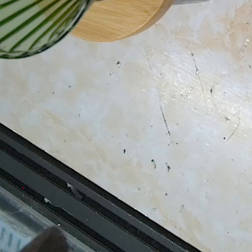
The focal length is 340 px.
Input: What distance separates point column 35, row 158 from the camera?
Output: As far as I can tell, point column 35, row 158 is 41.3 centimetres from the camera.
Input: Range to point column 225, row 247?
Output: The z-distance from the camera to point column 225, row 247 is 32.0 centimetres.
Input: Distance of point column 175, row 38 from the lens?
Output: The range from the camera to point column 175, row 38 is 28.1 centimetres.
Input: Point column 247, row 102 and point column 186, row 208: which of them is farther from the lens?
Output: Looking at point column 247, row 102 and point column 186, row 208, the one further back is point column 186, row 208.
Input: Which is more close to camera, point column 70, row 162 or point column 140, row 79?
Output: Of point column 70, row 162 and point column 140, row 79, the camera is closer to point column 140, row 79.
